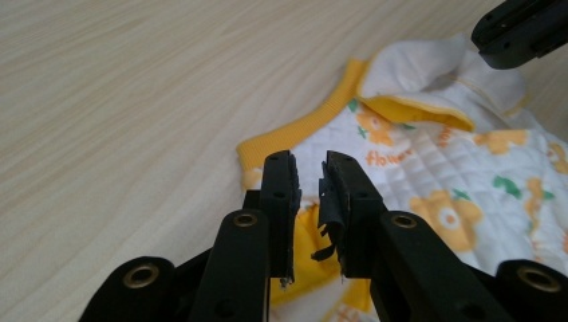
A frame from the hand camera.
Measured from the camera, pixel column 315, row 43 is 23.4 centimeters away.
Between pixel column 425, row 199 and pixel column 181, row 19, the one lying at greater depth is pixel column 181, row 19.
Pixel column 446, row 71 lies at roughly 20.3 centimeters from the camera.
Of pixel column 359, row 215 and pixel column 43, row 34, the more distant from the viewpoint is pixel column 43, row 34.
Pixel column 74, row 285 sits 14.8 centimeters from the camera.
The segment joining pixel column 43, row 34 and pixel column 425, row 199 has a length of 29.0 centimeters.
The distance from pixel column 181, row 19 to pixel column 315, row 43 is 11.1 centimeters.
